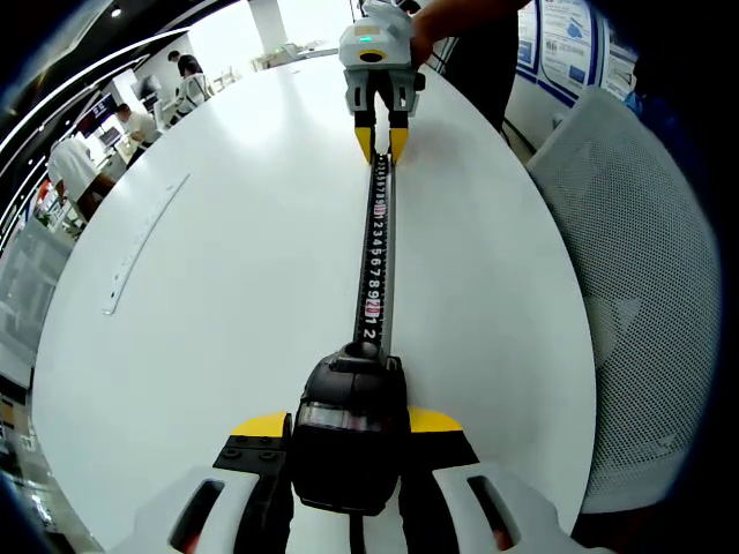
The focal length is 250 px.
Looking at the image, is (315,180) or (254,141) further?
(254,141)

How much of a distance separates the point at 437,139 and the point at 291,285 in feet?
1.011

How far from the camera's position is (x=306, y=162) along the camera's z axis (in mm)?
306

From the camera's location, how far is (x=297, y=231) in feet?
0.796

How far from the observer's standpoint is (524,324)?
0.170 m

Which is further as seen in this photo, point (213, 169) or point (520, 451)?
point (213, 169)

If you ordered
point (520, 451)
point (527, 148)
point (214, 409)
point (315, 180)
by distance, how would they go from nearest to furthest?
point (520, 451) → point (214, 409) → point (315, 180) → point (527, 148)

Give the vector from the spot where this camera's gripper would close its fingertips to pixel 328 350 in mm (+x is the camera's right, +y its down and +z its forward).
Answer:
(-24, -14, 66)

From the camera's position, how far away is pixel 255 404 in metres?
0.167

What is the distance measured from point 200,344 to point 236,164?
0.307 m

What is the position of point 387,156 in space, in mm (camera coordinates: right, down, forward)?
(42, -175, 282)

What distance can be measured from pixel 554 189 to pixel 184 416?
50.9cm

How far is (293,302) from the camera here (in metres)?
0.205

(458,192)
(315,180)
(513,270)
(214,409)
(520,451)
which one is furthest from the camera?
(315,180)

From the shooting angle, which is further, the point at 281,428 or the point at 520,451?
the point at 520,451

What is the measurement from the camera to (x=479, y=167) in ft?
0.880

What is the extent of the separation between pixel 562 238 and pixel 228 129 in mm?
712

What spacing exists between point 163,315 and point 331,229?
0.708 feet

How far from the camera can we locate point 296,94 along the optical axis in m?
0.521

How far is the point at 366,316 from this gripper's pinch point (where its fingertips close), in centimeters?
8.2

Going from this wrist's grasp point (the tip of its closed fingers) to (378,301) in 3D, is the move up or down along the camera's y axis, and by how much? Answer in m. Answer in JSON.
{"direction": "up", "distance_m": 0.050}

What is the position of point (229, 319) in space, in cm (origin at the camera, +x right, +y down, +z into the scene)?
(-11.6, 2.6, 20.4)

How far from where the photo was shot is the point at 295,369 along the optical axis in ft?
0.583

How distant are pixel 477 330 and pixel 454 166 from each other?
0.219 metres

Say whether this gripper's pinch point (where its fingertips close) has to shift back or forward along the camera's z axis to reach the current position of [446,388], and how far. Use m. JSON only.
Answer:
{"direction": "forward", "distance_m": 0.043}

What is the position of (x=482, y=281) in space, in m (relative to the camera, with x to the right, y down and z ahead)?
(0.110, -0.009, 0.194)

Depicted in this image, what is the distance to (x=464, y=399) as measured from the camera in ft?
0.501
